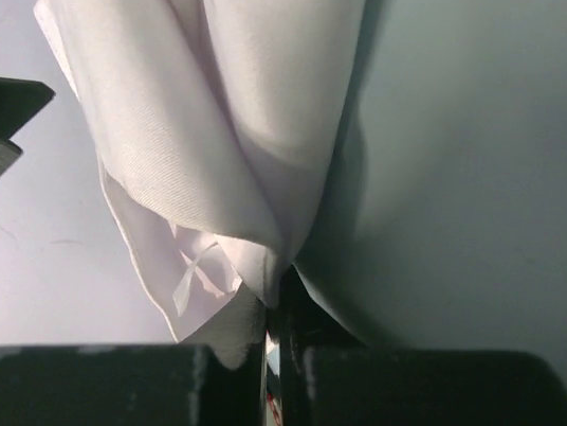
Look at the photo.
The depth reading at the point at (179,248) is 177 millimeters.
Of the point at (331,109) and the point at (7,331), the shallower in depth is the point at (331,109).
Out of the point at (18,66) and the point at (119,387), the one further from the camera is the point at (18,66).
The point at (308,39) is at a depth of 95 millimeters.
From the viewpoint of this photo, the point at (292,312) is 98 millimeters away.
